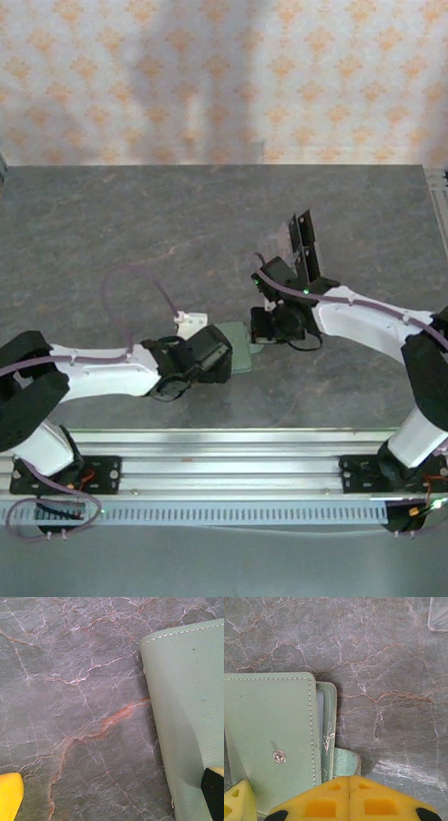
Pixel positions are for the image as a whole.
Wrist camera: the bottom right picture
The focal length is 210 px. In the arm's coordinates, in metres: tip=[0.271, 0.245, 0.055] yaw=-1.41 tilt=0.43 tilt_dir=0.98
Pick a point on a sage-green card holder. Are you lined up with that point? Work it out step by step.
Sage-green card holder: at (272, 740)
Where the gripper would land: (369, 753)
Gap right in the image ≈ -0.056 m
Gap up in the image ≈ 0.008 m
Image right, in the arm's axes = (cos(yaw), sin(yaw)) = (cos(-1.41), sin(-1.41)) = (0.160, -0.987)
Image up, in the arm's axes = (-sin(yaw), cos(yaw)) = (0.987, 0.160)
Move = gap right × image right + gap up × image up = -0.056 × (0.160, -0.987) + 0.008 × (0.987, 0.160) = (-0.001, 0.057) m
New position = tip + move = (0.271, 0.245) + (-0.001, 0.057) = (0.270, 0.302) m
Length of the move = √((-0.001)² + 0.057²) = 0.057 m
Lined up (within 0.02 m)? 0.057 ≥ 0.02, so no
